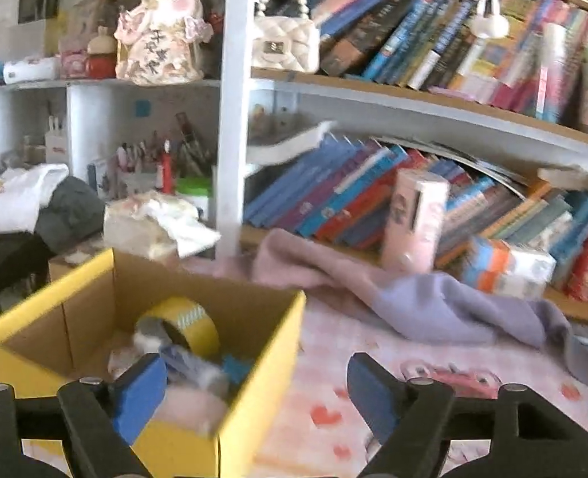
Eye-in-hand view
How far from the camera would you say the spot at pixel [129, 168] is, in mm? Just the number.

903

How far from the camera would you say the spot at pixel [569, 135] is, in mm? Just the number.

529

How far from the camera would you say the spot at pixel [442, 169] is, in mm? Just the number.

666

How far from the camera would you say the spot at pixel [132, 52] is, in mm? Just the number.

630

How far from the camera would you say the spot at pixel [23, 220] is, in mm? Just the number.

650

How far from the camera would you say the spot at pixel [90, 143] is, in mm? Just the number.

883

